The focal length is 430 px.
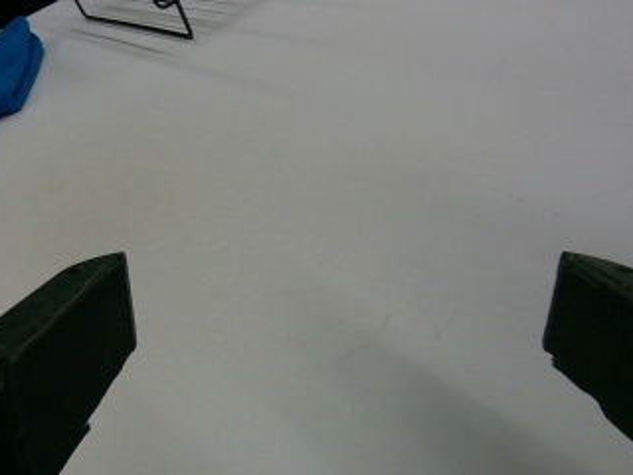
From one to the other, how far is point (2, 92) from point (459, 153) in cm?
36.4

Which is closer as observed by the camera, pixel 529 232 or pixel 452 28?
pixel 529 232

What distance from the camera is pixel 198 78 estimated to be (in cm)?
32.0

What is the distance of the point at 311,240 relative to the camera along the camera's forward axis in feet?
0.637

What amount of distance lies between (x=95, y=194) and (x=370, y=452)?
0.684 ft

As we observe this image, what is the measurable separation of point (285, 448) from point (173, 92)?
267 millimetres

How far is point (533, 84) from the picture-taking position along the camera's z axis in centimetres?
23.9

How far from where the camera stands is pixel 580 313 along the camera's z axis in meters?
0.082

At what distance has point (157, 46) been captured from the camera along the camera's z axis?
377 mm

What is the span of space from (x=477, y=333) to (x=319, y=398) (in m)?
0.059

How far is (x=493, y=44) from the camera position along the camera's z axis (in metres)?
0.273

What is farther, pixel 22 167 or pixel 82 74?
pixel 82 74

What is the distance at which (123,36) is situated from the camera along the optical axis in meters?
0.412

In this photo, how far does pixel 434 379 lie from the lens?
0.145 m

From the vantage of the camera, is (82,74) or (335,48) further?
(82,74)

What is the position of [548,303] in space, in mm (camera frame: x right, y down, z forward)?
(82, 23, 155)

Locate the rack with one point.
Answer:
[139,18]

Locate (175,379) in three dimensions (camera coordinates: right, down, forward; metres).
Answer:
(-0.054, 0.054, 0.161)
